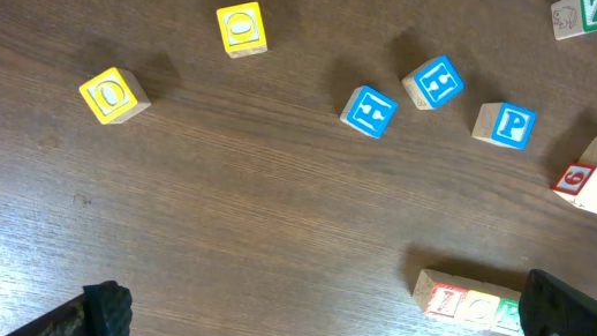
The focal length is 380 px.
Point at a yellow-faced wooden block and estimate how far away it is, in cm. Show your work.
Position in the image: (476, 311)
Edges: (472, 324), (482, 292)
Apparent size = √((482 - 472)² + (324 - 292)²) = 34 px
True size ≈ 2.9 cm
Depth = focal length × true size / apparent size = 380 × 2.9 / 34 = 32.4 cm
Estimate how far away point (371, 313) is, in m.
0.335
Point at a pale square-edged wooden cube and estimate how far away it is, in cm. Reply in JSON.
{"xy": [588, 186], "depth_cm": 30.4}
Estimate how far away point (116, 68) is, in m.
0.262
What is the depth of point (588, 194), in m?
0.305
